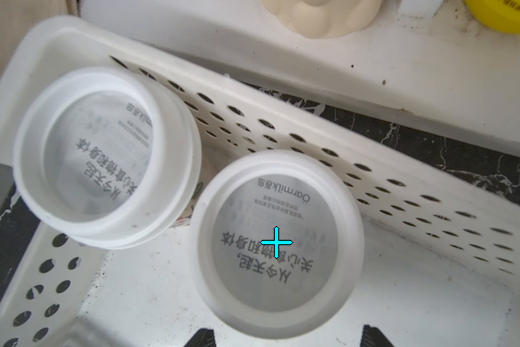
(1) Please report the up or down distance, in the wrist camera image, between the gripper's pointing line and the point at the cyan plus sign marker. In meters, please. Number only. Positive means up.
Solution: +0.034
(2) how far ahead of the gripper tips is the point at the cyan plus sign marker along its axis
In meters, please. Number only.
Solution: 0.015
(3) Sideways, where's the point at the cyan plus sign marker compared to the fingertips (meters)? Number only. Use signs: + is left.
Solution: +0.006
